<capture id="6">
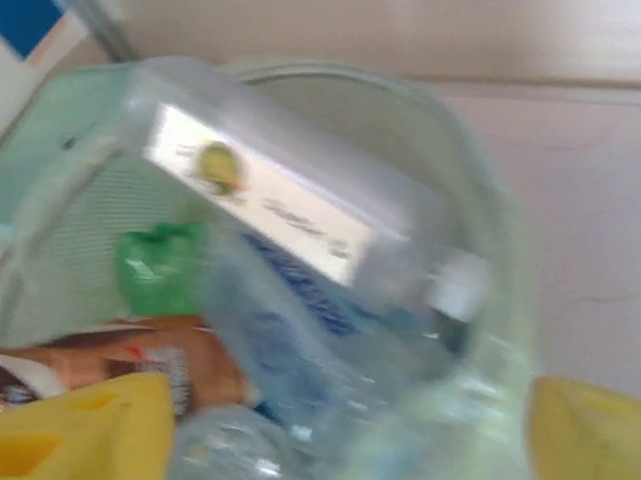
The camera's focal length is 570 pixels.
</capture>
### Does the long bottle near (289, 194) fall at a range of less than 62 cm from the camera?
yes

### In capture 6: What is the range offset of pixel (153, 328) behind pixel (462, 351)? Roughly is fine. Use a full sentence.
The depth of pixel (153, 328) minus the depth of pixel (462, 351) comes out to 9 cm.

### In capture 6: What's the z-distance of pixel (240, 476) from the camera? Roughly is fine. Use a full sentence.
Measured from the camera, pixel (240, 476) is 23 cm away.

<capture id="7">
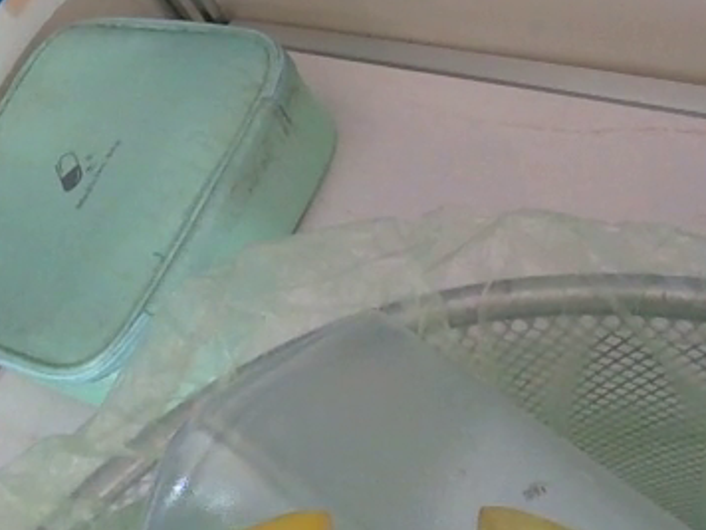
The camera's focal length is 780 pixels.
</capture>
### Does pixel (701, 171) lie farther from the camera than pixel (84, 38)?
no

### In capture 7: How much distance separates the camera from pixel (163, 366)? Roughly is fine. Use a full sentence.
The distance between the camera and pixel (163, 366) comes out to 16 cm.

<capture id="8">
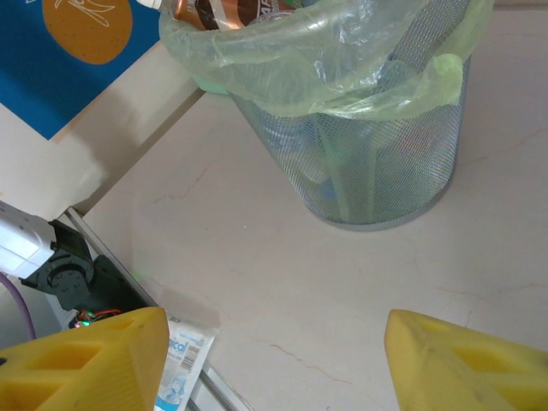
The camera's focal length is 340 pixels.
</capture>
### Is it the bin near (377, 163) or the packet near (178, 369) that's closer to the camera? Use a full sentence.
Of the bin near (377, 163) and the packet near (178, 369), the camera is closer to the bin.

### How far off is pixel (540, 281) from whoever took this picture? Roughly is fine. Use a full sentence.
The z-distance from the camera to pixel (540, 281) is 32 cm.

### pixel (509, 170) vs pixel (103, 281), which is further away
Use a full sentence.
Between pixel (103, 281) and pixel (509, 170), the one that lies farther from the camera is pixel (103, 281).

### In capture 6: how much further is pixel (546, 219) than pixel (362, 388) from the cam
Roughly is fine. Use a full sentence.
Along the optical axis, pixel (546, 219) is offset behind pixel (362, 388) by 30 cm.

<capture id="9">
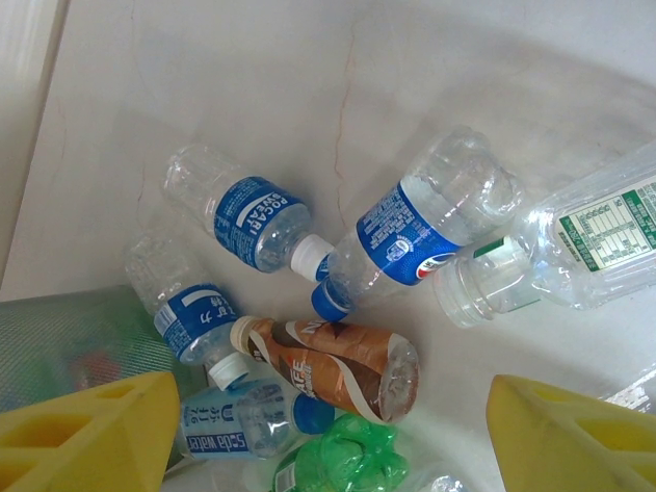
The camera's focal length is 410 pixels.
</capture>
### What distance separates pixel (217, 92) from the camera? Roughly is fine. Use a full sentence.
By my estimate, pixel (217, 92) is 37 cm from the camera.

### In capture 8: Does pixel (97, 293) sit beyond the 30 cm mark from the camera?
yes

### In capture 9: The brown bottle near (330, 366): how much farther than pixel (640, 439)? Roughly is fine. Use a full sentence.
The difference in camera distance, the brown bottle near (330, 366) minus pixel (640, 439), is 20 cm.

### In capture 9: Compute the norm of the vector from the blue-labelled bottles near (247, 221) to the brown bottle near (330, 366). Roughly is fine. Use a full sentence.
Going straight from the blue-labelled bottles near (247, 221) to the brown bottle near (330, 366) covers 11 cm.

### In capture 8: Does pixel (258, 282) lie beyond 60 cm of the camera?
no

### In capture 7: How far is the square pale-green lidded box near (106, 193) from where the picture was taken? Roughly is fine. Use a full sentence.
The camera depth at the square pale-green lidded box near (106, 193) is 49 cm.

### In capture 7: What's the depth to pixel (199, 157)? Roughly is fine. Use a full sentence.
The distance between the lens and pixel (199, 157) is 48 cm.

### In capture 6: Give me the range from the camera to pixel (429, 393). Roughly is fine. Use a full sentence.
In camera coordinates, pixel (429, 393) has a depth of 20 cm.

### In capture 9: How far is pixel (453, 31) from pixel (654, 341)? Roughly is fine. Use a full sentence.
The distance from pixel (453, 31) to pixel (654, 341) is 22 cm.

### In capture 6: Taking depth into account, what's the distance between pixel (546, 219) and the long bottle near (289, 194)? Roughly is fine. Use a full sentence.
The distance from pixel (546, 219) to the long bottle near (289, 194) is 36 cm.

